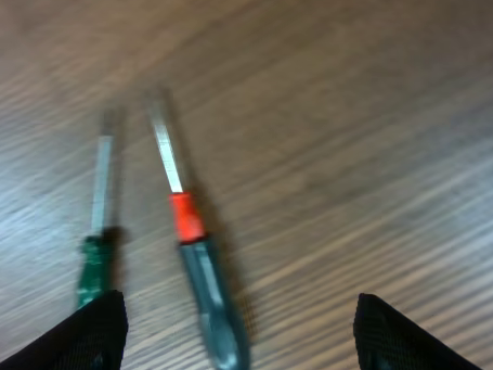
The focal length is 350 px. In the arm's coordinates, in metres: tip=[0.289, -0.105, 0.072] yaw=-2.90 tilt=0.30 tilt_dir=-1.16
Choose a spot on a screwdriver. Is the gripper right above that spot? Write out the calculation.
Screwdriver: at (222, 326)
Going straight down, the gripper lands at: (248, 226)
Offset right in the picture ~ -0.011 m
Offset up in the picture ~ -0.045 m
Picture right, in the arm's axes = (cos(yaw), sin(yaw)) = (cos(-2.90), sin(-2.90)) = (-0.971, -0.239)
Picture up, in the arm's axes = (-sin(yaw), cos(yaw)) = (0.239, -0.971)
Move = offset right * picture right + offset up * picture up = -0.011 * (-0.971, -0.239) + (-0.045) * (0.239, -0.971) = (0.000, 0.046) m
Target = tip + move = (0.289, -0.105) + (0.000, 0.046) = (0.289, -0.059) m
Distance to move = sqrt(0.000**2 + 0.046**2) = 0.046 m
Lined up (within 0.02 m)? 0.046 >= 0.02, so no
